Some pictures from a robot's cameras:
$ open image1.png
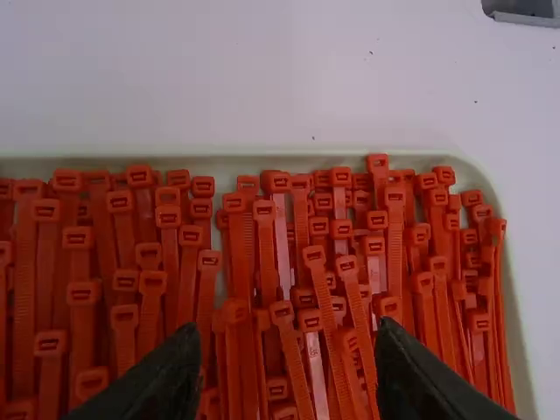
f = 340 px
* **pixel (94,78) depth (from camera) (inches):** 5.7
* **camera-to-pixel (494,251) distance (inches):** 6.6
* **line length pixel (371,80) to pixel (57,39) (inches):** 5.8
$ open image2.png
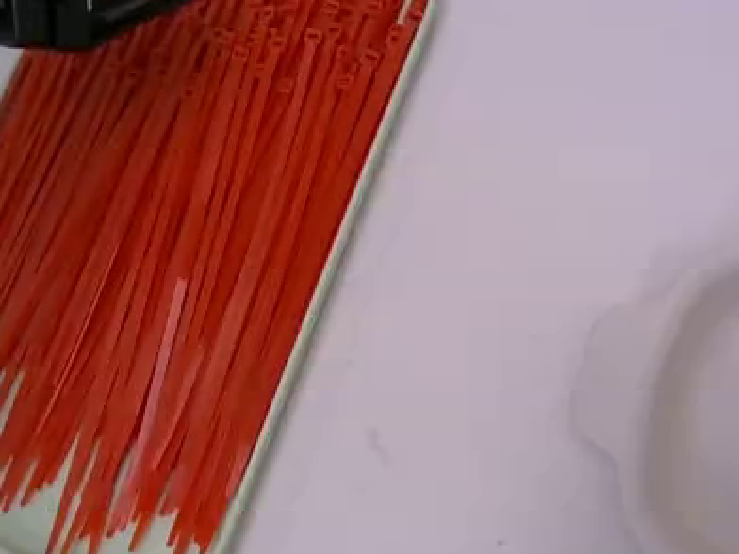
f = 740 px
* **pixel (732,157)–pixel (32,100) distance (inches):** 16.1
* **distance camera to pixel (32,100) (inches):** 19.0
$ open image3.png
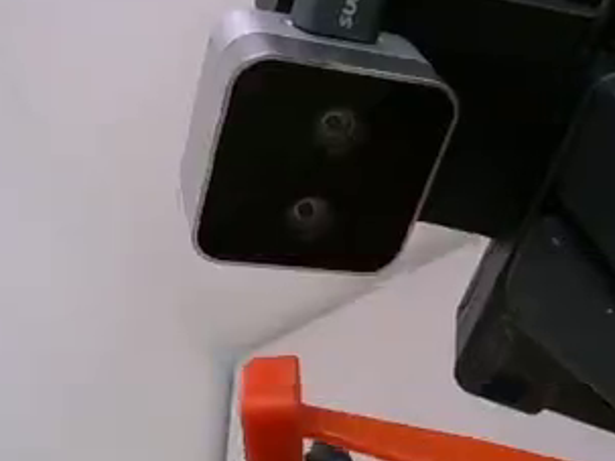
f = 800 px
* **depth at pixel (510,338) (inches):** 6.0
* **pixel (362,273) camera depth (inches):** 6.0
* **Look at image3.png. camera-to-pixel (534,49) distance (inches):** 5.7
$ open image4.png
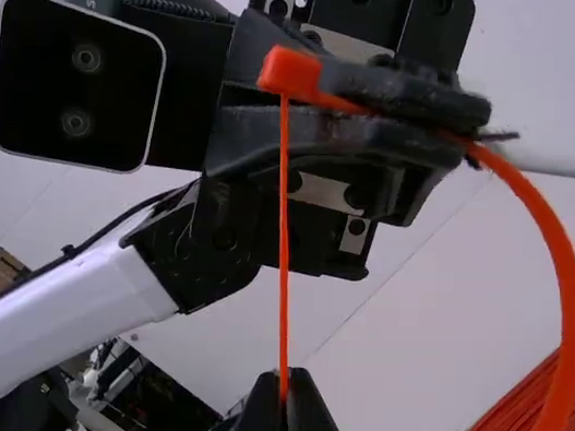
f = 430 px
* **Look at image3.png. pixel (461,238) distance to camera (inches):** 38.1
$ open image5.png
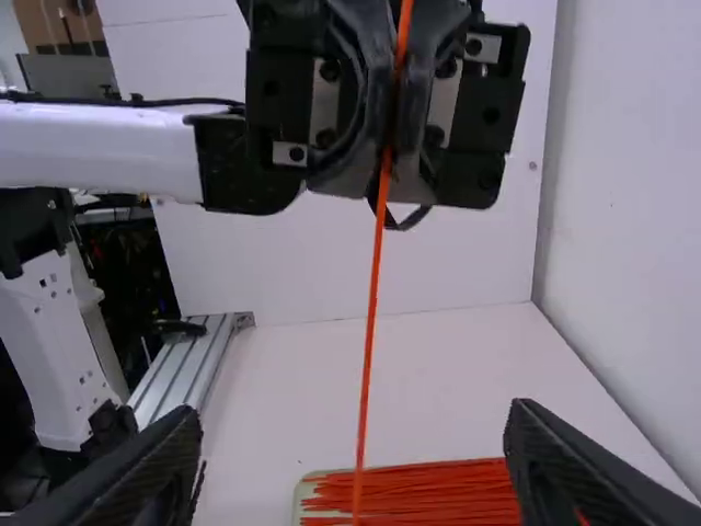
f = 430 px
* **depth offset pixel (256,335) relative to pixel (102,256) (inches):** -34.7
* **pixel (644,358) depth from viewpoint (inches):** 24.6
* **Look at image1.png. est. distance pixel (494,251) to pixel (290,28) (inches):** 6.0
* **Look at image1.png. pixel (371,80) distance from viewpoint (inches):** 7.2
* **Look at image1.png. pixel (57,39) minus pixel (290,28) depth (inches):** -1.3
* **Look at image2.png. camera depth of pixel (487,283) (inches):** 14.1
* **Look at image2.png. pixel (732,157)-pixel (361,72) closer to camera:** pixel (732,157)
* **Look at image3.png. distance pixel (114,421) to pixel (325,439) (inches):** 26.7
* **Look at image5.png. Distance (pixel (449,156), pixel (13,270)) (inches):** 13.7
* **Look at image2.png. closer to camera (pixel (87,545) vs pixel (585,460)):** pixel (585,460)
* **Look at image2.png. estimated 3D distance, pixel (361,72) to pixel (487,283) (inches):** 5.3
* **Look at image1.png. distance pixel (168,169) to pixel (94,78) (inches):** 2.0
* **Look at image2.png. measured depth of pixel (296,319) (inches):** 14.8
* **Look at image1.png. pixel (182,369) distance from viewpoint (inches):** 3.0
